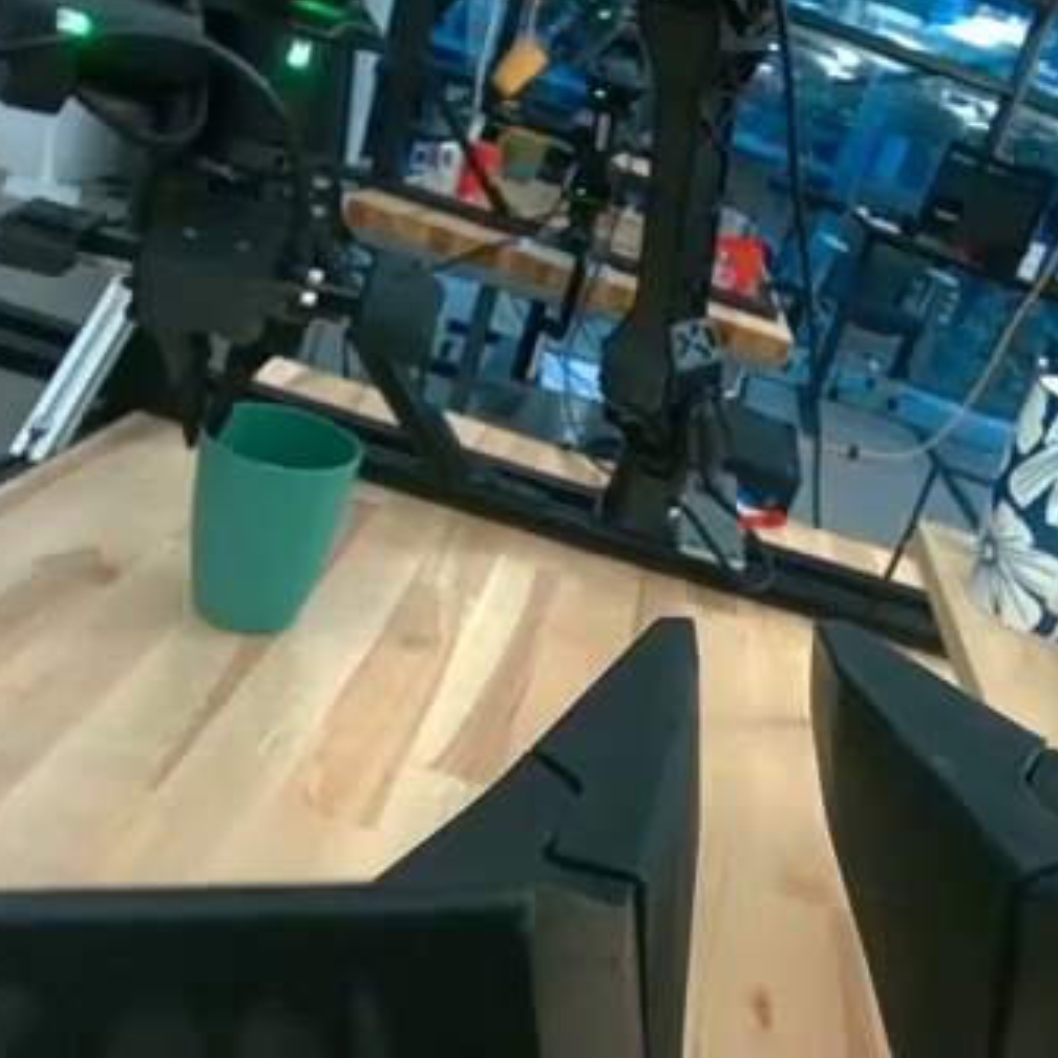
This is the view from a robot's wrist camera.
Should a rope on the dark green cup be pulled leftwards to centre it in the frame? no
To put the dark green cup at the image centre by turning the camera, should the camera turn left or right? left
